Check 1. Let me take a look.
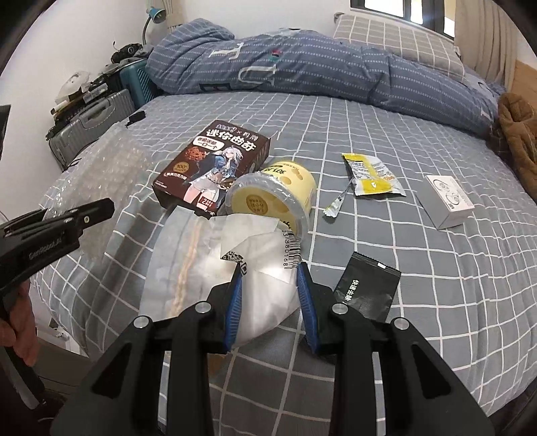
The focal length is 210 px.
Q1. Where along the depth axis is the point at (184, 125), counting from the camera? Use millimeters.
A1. approximately 495 millimetres

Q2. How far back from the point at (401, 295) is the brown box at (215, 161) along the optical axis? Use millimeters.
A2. approximately 68 millimetres

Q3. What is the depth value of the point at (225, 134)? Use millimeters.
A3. approximately 268 millimetres

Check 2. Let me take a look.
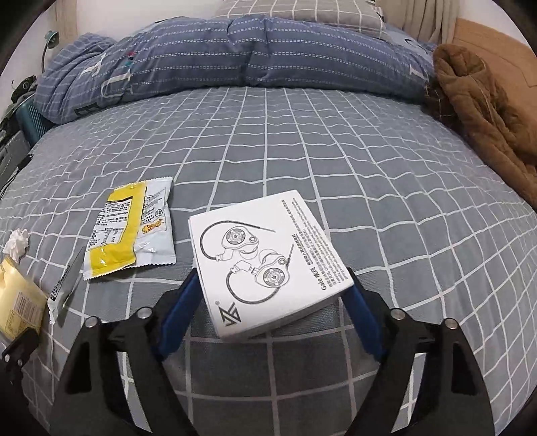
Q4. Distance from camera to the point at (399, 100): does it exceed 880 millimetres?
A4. no

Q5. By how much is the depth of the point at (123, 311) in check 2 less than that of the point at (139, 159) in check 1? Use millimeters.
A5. 77 millimetres

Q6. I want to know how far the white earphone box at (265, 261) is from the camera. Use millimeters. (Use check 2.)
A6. approximately 100 millimetres

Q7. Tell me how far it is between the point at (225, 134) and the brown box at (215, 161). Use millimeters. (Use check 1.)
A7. approximately 56 millimetres

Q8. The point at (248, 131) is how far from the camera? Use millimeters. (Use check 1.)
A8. approximately 285 millimetres

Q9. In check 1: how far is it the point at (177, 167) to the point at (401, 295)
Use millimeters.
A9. approximately 286 millimetres

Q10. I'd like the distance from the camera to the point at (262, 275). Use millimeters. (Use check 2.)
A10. approximately 96 millimetres

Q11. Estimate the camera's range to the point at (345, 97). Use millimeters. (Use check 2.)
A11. approximately 448 millimetres

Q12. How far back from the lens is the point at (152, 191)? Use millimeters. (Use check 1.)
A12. approximately 296 millimetres

